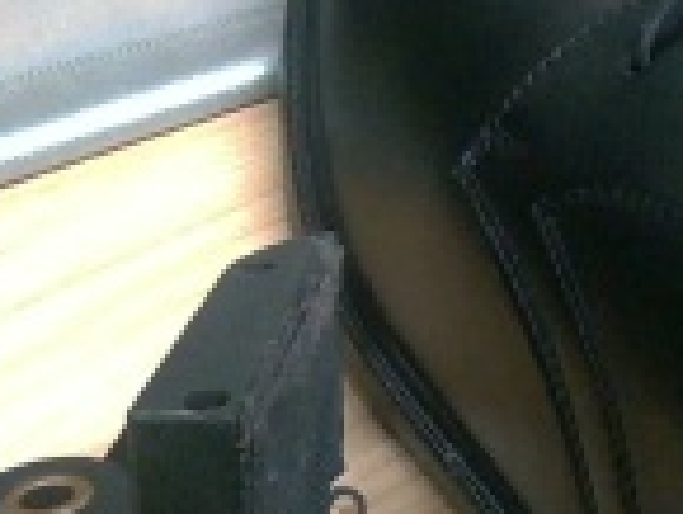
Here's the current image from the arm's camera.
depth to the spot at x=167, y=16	26 cm
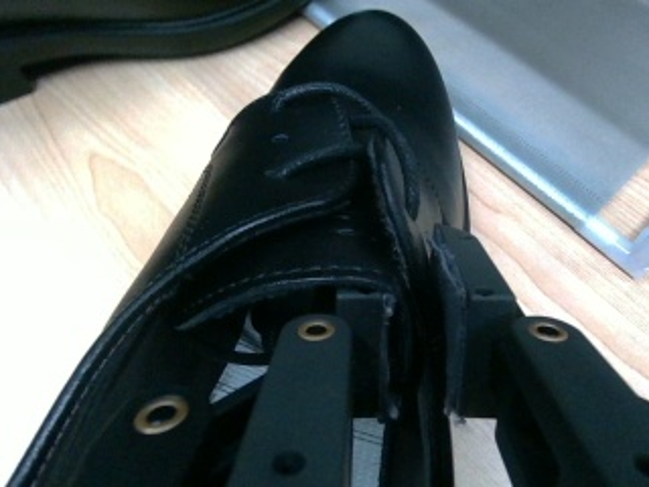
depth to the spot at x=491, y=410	8 cm
